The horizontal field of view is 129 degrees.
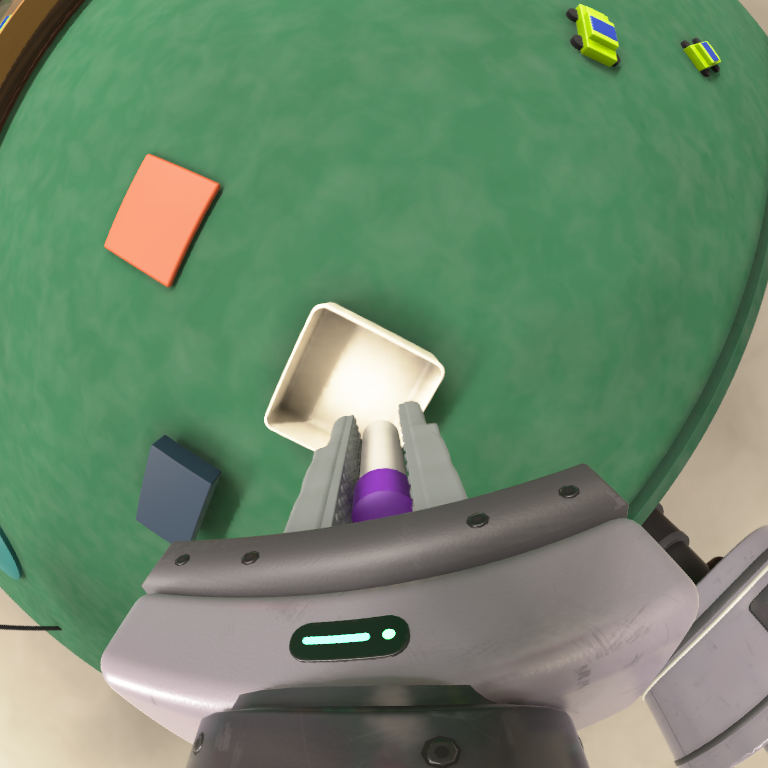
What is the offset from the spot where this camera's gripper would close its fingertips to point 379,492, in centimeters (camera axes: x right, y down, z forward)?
(0.0, 1.2, -7.3)

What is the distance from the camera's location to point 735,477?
34.47 inches

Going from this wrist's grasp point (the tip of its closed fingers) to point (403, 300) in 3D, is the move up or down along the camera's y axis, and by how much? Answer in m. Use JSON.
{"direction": "up", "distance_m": 0.102}

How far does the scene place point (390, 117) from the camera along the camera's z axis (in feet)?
0.853

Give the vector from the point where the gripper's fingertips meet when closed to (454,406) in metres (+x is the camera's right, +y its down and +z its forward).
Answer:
(0.072, -0.002, 0.154)

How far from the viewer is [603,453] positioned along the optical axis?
359mm

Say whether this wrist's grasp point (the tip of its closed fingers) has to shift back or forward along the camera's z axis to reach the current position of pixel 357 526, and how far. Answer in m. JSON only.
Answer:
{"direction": "back", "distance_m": 0.113}

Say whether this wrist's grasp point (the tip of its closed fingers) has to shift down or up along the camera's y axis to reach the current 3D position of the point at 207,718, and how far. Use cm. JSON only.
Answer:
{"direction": "down", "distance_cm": 2.2}

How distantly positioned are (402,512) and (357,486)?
0.070ft

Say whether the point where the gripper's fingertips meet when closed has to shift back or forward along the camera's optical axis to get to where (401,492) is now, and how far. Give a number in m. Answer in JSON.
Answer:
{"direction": "back", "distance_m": 0.071}

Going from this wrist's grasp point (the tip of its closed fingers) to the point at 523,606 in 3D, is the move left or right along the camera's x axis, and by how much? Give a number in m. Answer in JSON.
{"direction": "right", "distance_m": 0.022}

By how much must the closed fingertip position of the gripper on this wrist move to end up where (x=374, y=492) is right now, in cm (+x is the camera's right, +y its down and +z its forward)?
(-0.2, 1.2, -7.3)

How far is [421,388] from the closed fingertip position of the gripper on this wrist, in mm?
140

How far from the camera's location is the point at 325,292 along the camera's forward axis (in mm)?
306

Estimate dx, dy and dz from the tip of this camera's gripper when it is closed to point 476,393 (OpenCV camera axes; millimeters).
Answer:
(94, -15, 150)

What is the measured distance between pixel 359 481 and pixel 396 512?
0.068 feet

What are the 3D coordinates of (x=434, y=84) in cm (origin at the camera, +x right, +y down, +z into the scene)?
(5.1, -30.2, 24.9)

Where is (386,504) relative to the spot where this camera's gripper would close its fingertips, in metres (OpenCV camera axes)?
(0.002, 0.016, -0.073)

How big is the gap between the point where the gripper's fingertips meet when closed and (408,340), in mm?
152

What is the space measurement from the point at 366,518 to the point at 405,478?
22mm
